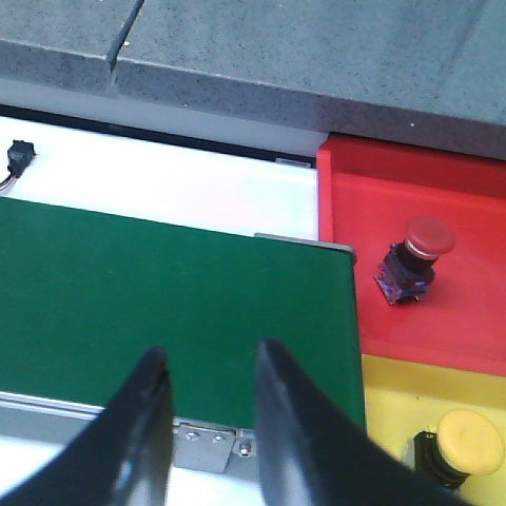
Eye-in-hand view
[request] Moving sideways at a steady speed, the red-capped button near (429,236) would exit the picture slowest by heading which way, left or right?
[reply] left
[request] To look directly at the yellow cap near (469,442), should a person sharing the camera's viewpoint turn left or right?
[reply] right
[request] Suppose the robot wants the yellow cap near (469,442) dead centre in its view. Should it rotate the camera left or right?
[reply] right
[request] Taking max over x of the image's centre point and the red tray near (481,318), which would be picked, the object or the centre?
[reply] the object
